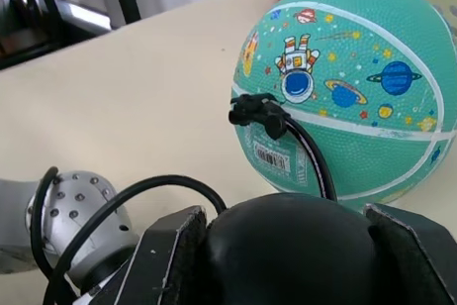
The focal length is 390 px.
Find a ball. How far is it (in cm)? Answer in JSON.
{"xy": [357, 88], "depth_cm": 20.2}
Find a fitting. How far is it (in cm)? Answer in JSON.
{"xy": [253, 113], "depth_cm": 20.9}
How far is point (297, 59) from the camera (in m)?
0.21
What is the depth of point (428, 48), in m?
0.20
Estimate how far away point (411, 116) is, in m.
0.20
